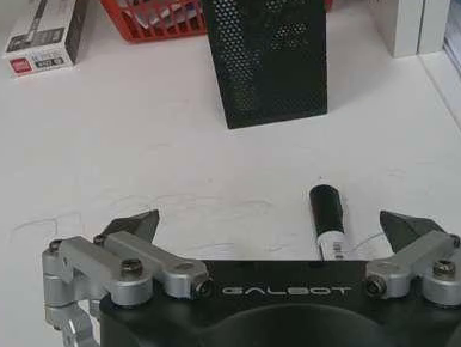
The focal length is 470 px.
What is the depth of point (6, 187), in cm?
31.9
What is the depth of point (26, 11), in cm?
45.9
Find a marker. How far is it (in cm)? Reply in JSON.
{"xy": [323, 198], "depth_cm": 26.2}
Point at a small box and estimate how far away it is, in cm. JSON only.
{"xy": [44, 40], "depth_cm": 41.3}
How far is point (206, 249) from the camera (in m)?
0.264
